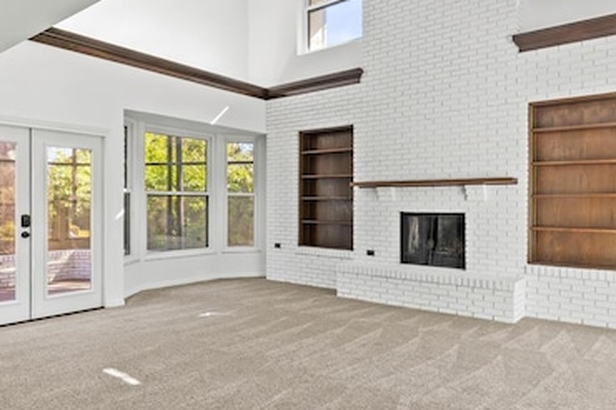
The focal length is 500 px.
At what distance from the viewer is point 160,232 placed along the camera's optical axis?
739cm

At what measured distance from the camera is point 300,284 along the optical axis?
7.50 m

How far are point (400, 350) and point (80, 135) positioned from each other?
13.3 ft

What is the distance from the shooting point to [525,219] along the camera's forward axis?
5301 mm

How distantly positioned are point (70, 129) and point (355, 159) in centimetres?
345

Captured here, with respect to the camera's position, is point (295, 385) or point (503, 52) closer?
point (295, 385)

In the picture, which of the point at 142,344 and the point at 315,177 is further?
the point at 315,177

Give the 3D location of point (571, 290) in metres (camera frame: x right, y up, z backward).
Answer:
(2.63, -0.86, -4.97)

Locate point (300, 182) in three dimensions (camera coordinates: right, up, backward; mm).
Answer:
(-115, 327, -7676)

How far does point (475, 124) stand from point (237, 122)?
138 inches

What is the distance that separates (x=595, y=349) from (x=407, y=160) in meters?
2.99

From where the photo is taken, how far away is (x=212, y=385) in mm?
3160

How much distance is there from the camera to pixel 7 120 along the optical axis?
4.85 meters

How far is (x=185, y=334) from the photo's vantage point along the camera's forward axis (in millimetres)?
4478

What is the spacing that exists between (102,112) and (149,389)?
3.61m

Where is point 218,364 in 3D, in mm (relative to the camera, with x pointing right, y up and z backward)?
(-653, -1171, -3613)

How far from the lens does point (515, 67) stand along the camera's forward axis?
5.39 m

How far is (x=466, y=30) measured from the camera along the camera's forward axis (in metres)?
5.74

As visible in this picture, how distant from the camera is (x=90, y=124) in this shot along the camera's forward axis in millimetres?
5536

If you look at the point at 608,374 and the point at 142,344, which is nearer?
the point at 608,374

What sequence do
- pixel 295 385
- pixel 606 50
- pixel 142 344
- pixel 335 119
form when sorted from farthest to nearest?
pixel 335 119
pixel 606 50
pixel 142 344
pixel 295 385

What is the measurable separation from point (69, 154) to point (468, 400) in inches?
183

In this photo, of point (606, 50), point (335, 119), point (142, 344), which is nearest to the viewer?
point (142, 344)
